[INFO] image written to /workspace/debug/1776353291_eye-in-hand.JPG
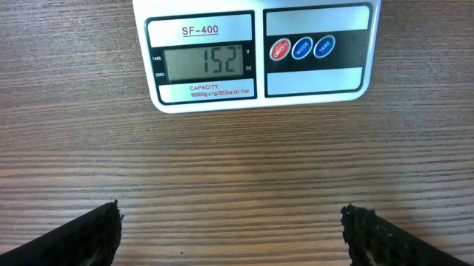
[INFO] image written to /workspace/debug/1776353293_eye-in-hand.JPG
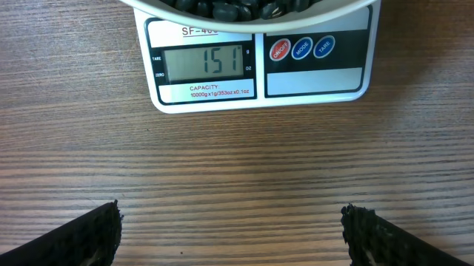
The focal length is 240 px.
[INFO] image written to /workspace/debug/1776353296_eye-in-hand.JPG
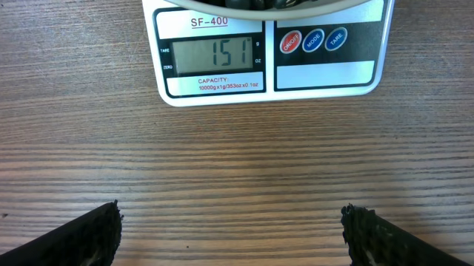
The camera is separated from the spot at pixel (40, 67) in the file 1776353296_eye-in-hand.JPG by 18 cm.
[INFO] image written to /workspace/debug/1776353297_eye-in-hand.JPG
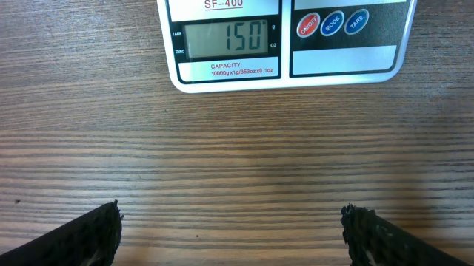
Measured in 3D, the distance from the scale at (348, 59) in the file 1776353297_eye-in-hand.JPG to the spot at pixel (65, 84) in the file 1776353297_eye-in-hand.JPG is 20 cm.
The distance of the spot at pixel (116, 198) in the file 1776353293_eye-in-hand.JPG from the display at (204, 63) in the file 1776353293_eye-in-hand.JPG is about 14 cm.
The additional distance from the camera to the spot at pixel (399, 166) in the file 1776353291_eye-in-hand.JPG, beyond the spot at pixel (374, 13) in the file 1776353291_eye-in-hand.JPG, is 5 cm.
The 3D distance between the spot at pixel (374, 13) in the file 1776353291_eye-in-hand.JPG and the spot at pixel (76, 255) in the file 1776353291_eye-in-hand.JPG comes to 19 cm.
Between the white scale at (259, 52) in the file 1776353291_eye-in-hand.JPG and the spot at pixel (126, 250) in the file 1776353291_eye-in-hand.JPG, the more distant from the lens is the spot at pixel (126, 250) in the file 1776353291_eye-in-hand.JPG.
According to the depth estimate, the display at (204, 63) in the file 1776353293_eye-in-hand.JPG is 16 cm from the camera.
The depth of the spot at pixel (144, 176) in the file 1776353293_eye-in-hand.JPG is 20 cm.
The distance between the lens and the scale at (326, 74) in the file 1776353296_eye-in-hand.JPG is 16 cm.
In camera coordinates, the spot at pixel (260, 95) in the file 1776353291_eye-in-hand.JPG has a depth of 17 cm.
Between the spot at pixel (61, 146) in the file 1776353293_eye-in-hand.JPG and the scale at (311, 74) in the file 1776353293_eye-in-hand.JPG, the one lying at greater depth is the spot at pixel (61, 146) in the file 1776353293_eye-in-hand.JPG.
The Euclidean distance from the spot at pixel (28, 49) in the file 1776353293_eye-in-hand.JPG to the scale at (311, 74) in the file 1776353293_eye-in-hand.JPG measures 20 cm.
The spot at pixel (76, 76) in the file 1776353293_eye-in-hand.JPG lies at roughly 18 cm from the camera.
